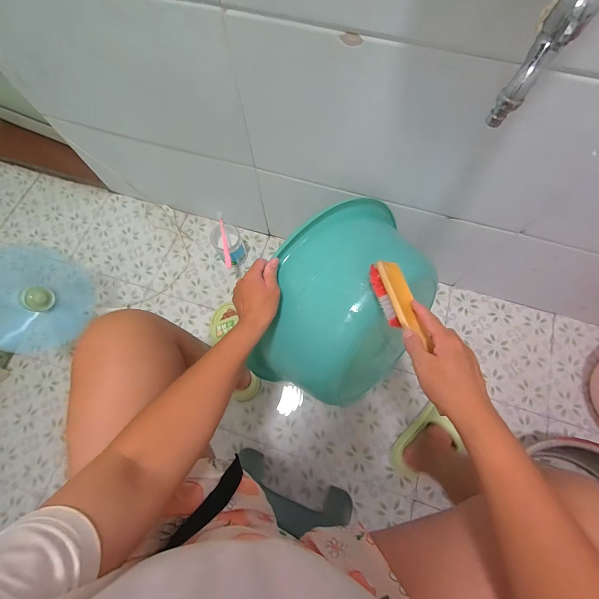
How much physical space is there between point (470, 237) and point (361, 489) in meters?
0.700

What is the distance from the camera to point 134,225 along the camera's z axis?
0.983 meters

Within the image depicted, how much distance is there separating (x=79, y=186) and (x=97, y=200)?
81 millimetres

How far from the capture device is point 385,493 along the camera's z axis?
0.733 metres

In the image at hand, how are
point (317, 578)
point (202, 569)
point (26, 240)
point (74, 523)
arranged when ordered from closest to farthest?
point (74, 523) → point (202, 569) → point (317, 578) → point (26, 240)

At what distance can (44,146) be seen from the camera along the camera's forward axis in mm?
1135

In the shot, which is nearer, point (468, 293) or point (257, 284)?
point (257, 284)

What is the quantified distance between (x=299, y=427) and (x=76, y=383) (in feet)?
1.880

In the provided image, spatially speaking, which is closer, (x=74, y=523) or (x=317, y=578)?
(x=74, y=523)

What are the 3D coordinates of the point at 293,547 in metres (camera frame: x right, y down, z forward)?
(-0.006, 0.239, 0.278)

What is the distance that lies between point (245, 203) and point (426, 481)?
1110 millimetres

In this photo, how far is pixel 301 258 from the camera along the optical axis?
0.469m

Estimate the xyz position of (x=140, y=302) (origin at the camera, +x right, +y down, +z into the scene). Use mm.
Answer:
(-506, 9, 919)

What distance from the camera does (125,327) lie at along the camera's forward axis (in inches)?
14.55

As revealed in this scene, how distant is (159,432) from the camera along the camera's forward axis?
12.00 inches

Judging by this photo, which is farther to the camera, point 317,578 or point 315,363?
point 315,363

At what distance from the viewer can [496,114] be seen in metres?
0.284

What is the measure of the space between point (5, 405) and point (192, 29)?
120.4cm

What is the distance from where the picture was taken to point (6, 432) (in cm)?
82.2

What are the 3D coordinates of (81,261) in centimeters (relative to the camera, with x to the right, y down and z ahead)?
(-71.8, -12.7, 95.4)

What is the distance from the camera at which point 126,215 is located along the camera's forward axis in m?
0.988

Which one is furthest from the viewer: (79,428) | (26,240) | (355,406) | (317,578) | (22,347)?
(26,240)

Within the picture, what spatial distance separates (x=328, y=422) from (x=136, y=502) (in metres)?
0.600
